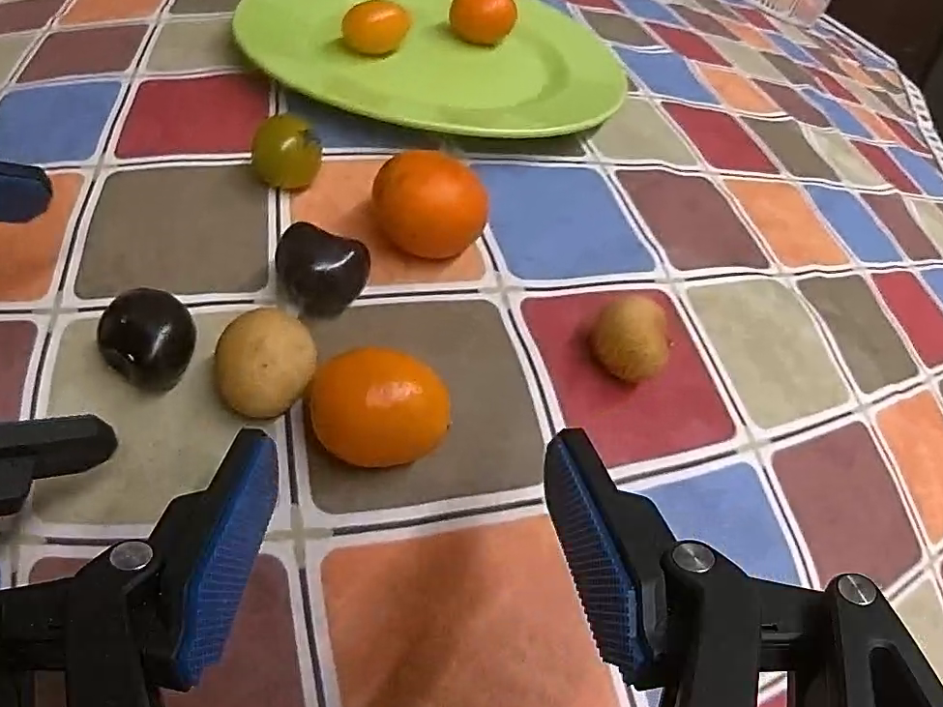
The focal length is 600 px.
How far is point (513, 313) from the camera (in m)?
0.201
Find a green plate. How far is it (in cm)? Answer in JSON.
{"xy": [500, 98], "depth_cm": 29.4}
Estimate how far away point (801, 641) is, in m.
0.062
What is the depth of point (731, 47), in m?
0.481
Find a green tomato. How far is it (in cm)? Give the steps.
Position in the image: (287, 151)
Edges: (286, 113), (286, 191)
Span in the image = 191 - 113 = 78 px
Real span: about 3.0 cm
Depth = focal length * real span / span in the image = 600 * 3.0 / 78 = 23.1 cm
